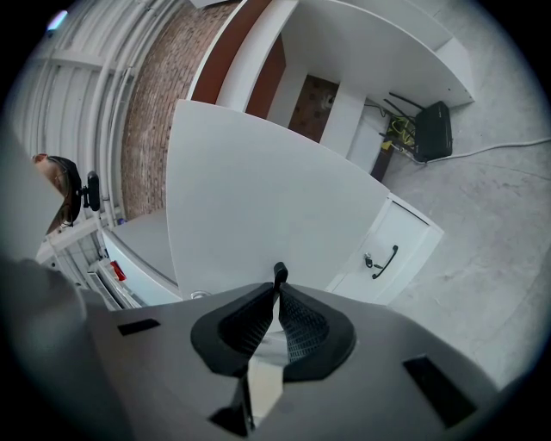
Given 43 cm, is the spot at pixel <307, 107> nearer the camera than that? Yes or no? no
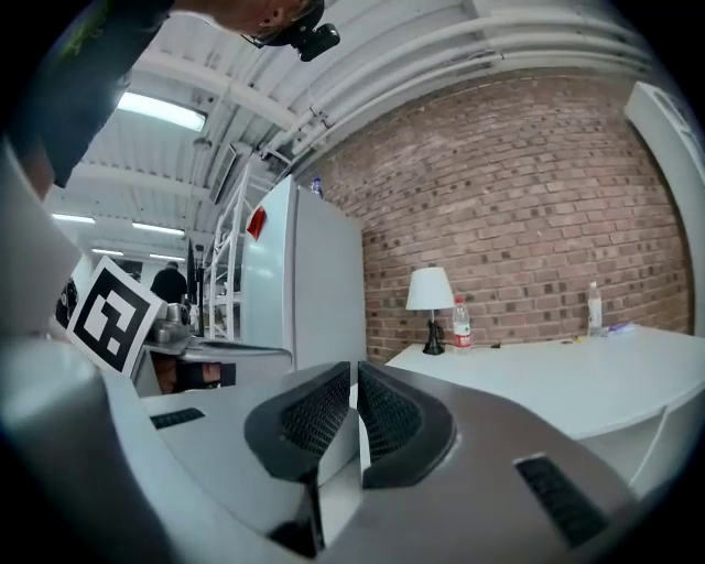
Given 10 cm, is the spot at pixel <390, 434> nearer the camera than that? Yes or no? yes
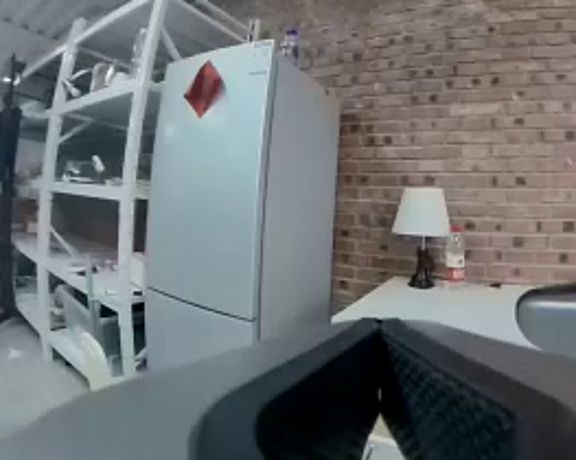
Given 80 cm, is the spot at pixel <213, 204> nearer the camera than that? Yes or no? no
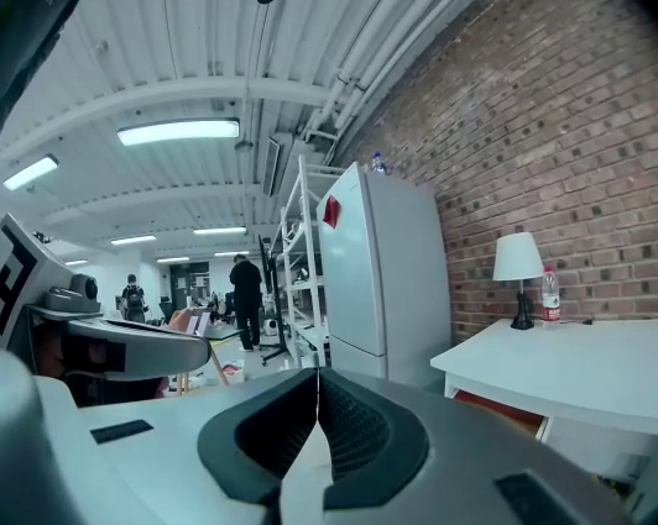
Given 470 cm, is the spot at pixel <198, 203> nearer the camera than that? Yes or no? yes
